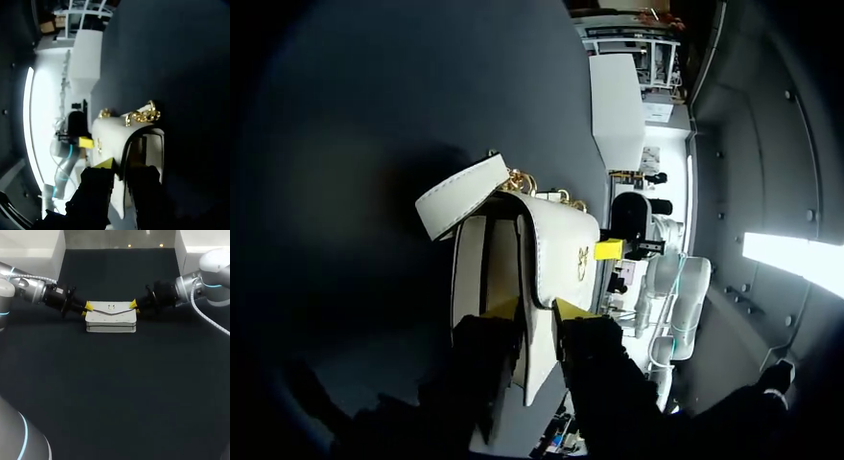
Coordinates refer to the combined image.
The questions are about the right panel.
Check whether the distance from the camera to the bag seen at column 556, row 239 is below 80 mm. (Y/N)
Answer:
N.
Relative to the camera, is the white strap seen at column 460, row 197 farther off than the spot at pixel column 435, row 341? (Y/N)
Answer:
N.
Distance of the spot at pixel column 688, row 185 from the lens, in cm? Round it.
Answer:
409 cm.
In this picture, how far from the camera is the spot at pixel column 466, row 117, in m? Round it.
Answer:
0.12 m.
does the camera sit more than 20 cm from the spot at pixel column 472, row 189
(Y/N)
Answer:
N.
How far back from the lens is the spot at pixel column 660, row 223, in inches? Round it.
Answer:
15 in.
